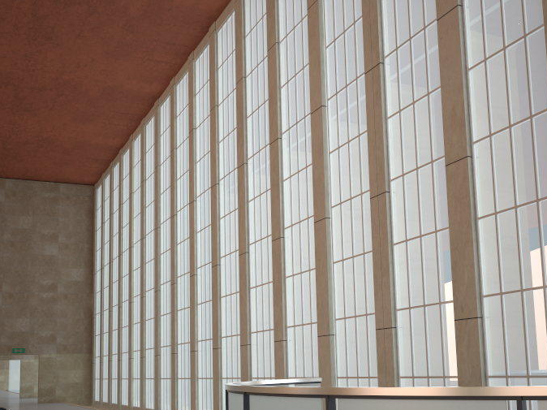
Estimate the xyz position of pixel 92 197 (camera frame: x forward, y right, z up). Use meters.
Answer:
(59.72, -14.70, 0.53)

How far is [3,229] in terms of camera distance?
56.4m

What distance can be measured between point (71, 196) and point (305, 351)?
40.9 metres

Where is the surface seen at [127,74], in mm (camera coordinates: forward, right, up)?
(38297, -7497, 6694)

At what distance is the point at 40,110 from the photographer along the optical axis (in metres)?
43.2

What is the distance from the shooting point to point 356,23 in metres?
21.0

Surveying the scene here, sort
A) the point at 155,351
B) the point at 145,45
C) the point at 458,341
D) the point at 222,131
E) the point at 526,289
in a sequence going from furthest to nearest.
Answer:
1. the point at 155,351
2. the point at 145,45
3. the point at 222,131
4. the point at 458,341
5. the point at 526,289

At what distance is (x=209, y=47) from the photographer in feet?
109

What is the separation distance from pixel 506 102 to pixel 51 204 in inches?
1930

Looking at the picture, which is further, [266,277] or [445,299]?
[266,277]

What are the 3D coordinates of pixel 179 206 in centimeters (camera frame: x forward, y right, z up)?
(3673, -472, -11)

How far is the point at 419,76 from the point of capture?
17.8m

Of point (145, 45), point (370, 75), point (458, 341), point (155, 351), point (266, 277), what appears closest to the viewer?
point (458, 341)

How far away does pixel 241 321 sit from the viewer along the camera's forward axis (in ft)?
89.7

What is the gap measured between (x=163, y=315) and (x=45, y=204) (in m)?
24.0

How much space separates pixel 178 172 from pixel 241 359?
43.5ft

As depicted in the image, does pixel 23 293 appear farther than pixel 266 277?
Yes

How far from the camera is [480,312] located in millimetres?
14815

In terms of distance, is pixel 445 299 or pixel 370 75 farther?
pixel 370 75

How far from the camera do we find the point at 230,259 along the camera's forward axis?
29256 millimetres

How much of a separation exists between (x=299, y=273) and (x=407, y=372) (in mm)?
6747

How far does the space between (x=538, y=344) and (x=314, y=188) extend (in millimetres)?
10319

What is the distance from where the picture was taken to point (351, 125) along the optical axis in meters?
20.8
